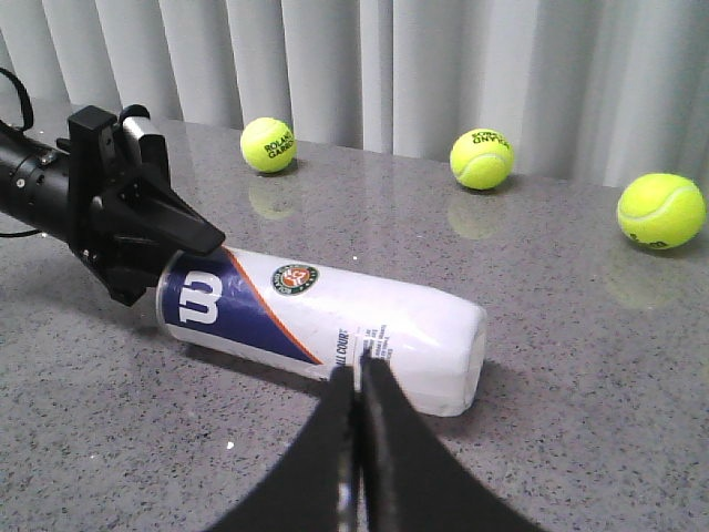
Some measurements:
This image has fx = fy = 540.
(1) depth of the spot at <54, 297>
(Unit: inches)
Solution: 18.6
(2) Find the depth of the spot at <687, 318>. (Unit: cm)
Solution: 41.4
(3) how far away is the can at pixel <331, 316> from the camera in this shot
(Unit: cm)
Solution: 32.4
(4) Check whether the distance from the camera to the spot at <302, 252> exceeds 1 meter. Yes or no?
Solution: No.
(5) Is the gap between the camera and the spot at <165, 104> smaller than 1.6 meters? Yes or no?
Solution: Yes.
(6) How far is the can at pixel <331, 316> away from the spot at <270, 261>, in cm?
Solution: 6.5
